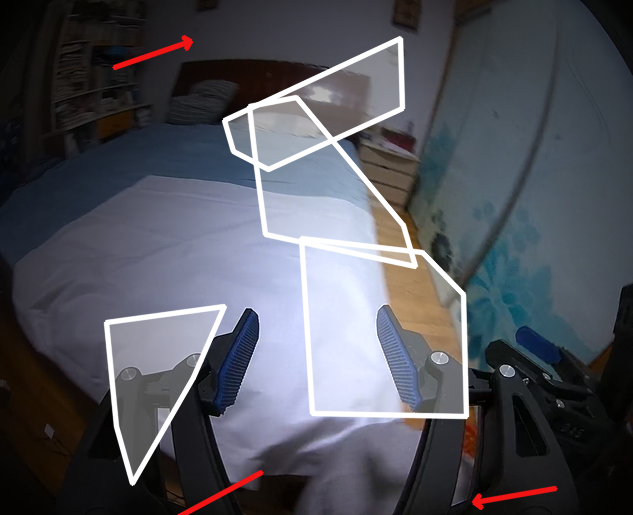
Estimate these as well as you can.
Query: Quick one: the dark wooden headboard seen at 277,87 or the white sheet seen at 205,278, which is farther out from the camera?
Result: The dark wooden headboard.
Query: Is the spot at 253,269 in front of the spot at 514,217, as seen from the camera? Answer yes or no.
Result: Yes.
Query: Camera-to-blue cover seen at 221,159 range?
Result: 874 millimeters.
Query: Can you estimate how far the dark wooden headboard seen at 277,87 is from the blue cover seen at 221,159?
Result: 1128 millimeters.
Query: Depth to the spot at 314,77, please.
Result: 1507 millimeters.
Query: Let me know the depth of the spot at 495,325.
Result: 744 millimeters.
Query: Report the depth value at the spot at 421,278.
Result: 1382 millimeters.
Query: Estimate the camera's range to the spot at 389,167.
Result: 1680 millimeters.
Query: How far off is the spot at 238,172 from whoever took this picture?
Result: 787 millimeters.
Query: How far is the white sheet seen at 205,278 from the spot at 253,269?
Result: 80 millimeters.
